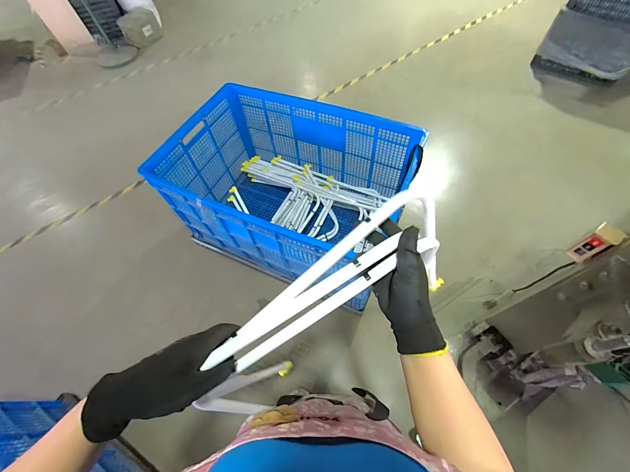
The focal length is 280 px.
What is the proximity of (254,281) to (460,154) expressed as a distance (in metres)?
1.756

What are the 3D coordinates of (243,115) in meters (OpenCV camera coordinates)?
(-0.410, -0.693, 1.599)

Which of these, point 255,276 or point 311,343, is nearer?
point 311,343

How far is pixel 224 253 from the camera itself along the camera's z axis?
160.9 cm

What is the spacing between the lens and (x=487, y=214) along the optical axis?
71.78 inches

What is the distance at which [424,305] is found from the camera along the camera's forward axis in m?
0.344

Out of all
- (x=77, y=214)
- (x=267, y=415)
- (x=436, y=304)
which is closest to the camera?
(x=267, y=415)

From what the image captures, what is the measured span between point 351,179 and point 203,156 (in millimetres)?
838

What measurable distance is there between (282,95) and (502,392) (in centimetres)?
169.6

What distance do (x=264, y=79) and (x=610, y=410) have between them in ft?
9.186

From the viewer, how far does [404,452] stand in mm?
211

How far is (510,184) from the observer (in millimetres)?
1866

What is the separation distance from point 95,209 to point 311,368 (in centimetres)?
204.7

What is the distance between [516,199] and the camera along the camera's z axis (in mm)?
1802

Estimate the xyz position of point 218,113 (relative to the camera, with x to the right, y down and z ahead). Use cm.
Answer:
(-51.2, -65.4, 147.9)

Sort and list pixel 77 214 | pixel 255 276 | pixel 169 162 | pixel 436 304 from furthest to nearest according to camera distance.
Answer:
pixel 77 214 → pixel 255 276 → pixel 436 304 → pixel 169 162

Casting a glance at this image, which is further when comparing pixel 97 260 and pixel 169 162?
pixel 97 260

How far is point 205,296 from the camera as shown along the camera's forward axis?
1.720 meters

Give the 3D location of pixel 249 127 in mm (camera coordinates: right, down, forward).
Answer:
(-394, -659, 1684)

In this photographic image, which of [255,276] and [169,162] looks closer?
[169,162]

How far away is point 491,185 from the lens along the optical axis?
1.910 metres

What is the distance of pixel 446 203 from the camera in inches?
70.26

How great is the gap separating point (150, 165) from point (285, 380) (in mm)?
1153
